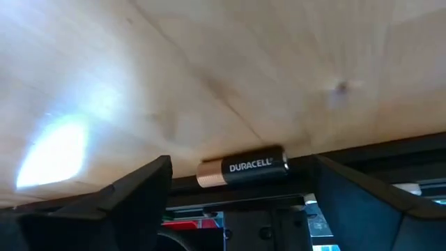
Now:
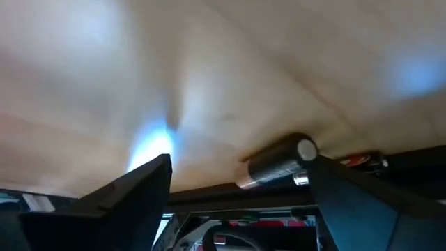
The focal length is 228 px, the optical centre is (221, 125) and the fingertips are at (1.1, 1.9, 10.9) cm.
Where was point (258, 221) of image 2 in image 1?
[172, 221]
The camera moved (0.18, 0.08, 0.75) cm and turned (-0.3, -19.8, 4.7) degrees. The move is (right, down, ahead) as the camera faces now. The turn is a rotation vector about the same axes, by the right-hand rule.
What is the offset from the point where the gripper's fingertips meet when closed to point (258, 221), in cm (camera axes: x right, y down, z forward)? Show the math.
Same point in image 1: (172, 221)
Lens distortion: small
Corrected for the turn = (172, 221) rotated by (0.3, 19.8, -4.7) degrees = (260, 219)
Shift in x = 260 − 258 = 2 px, too small to triangulate
Depth ≈ 16.3 cm
Right of the camera = (x − centre x) × depth ÷ focal length = (258 − 221) × 16.3 ÷ 228 = 2.6 cm
Down from the camera = (y − centre y) × depth ÷ focal length = (221 − 125) × 16.3 ÷ 228 = 6.9 cm
From the fingertips = (right, down, depth) − fingertips = (2.6, 6.9, 16.3) − (1.1, 1.9, 10.9) = (1.5, 5.0, 5.4) cm
Would closing now pinch that exact spot? no
